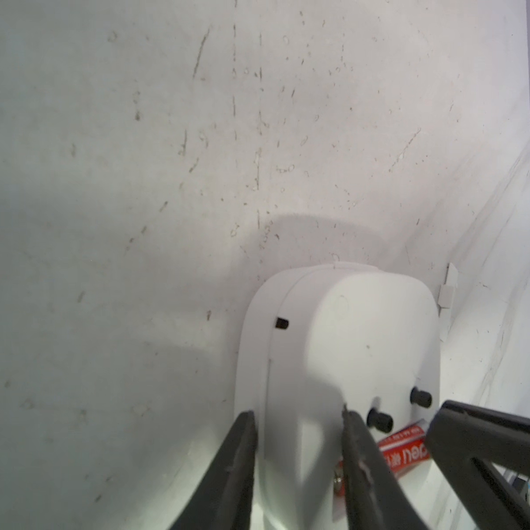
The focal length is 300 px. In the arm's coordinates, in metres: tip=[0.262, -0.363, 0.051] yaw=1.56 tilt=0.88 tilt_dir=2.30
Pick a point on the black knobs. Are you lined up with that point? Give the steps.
Black knobs: pixel (379, 418)
Spot straight below the gripper: (301, 429)
Gap right in the image ≈ 0.028 m
Gap up in the image ≈ -0.001 m
Image right, in the arm's axes = (cos(yaw), sin(yaw)) = (cos(1.56), sin(1.56)) = (0.011, 1.000)
Image up, in the arm's axes = (-sin(yaw), cos(yaw)) = (-1.000, 0.011)
Move = gap right * image right + gap up * image up = 0.028 * (0.011, 1.000) + (-0.001) * (-1.000, 0.011) = (0.001, 0.028) m
Goal = tip + move = (0.262, -0.363) + (0.001, 0.028) = (0.263, -0.335) m
Length of the move = sqrt(0.001^2 + 0.028^2) = 0.028 m
Lined up (within 0.02 m)? 0.028 >= 0.02, so no
